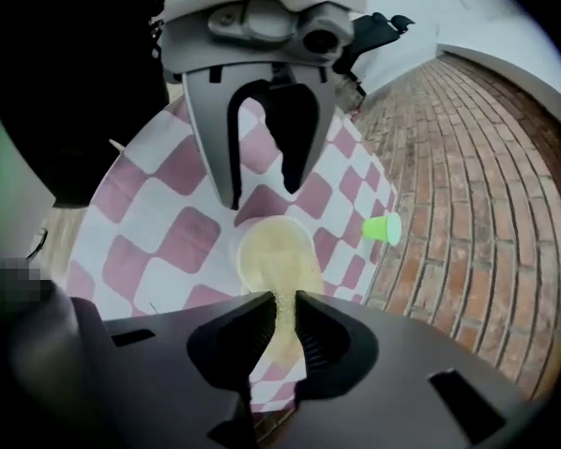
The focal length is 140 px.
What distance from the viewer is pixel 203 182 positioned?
19.5 cm

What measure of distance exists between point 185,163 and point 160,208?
74 millimetres

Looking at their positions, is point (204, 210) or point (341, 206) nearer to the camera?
point (204, 210)

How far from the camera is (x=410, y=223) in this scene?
1.125ft

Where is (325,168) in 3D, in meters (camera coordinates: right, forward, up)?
(0.098, 0.286, 0.121)

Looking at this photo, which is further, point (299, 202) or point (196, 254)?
point (299, 202)

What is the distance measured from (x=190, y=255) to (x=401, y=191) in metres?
0.647

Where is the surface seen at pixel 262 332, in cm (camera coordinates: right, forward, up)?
(-1.3, 8.5, -7.6)

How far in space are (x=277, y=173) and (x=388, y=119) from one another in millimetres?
1129

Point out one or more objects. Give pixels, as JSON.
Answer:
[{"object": "cup", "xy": [274, 253]}]

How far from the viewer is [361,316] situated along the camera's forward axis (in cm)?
5.9

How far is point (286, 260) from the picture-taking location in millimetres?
129

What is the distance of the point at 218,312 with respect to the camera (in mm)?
67

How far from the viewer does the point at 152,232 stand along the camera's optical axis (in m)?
0.166

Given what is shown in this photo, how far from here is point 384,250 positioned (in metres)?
0.376

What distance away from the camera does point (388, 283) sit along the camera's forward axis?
314 millimetres

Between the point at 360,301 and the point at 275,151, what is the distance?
17.07 inches

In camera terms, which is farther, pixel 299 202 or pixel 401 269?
pixel 401 269
